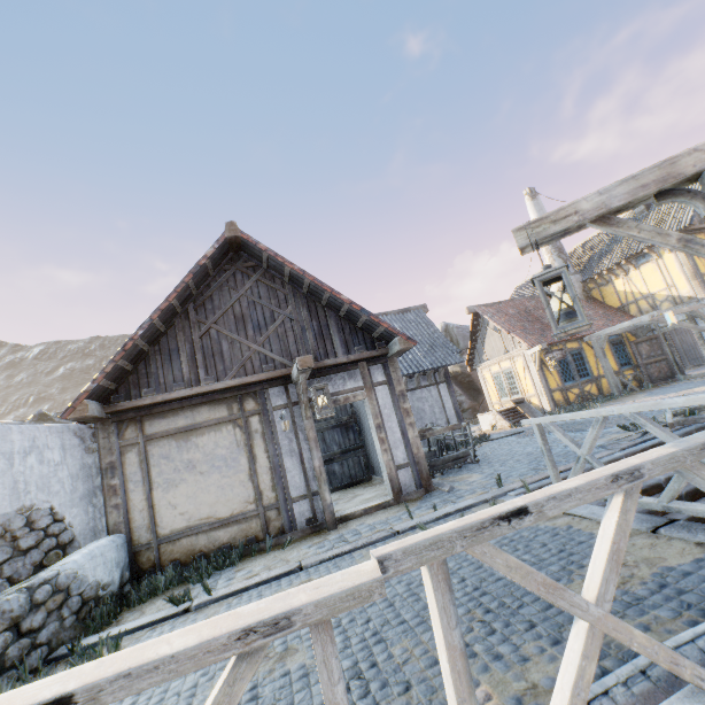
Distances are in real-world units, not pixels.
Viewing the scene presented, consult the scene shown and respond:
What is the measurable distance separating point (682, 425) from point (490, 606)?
270 inches

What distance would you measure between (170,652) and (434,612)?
93 centimetres

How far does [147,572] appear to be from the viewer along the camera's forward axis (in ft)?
20.4

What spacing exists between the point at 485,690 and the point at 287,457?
538 cm

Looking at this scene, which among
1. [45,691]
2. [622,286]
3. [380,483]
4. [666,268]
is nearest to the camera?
[45,691]

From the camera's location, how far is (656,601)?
2.56 m

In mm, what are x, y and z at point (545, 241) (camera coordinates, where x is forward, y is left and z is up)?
(3223, -1721, 984)

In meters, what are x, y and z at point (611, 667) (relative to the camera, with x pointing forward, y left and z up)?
(2.12, -1.49, -1.81)

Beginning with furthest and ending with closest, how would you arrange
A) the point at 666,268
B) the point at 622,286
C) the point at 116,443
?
the point at 622,286 > the point at 666,268 > the point at 116,443

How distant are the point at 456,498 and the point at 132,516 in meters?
5.64

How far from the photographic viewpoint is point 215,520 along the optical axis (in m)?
6.66

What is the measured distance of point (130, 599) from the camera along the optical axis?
5.55 meters

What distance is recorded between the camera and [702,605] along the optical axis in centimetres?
240

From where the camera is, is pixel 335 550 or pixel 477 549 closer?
pixel 477 549

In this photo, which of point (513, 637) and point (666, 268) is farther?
point (666, 268)

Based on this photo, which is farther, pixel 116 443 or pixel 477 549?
pixel 116 443

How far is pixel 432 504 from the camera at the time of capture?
20.3 ft

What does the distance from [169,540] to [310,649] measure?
4.35 metres

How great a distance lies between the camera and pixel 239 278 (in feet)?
24.9

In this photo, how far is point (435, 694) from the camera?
7.51 ft

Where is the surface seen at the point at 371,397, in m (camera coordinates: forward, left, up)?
(7.78, -0.41, -0.96)

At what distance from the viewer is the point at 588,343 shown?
16.5 metres

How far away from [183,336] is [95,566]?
3790 mm
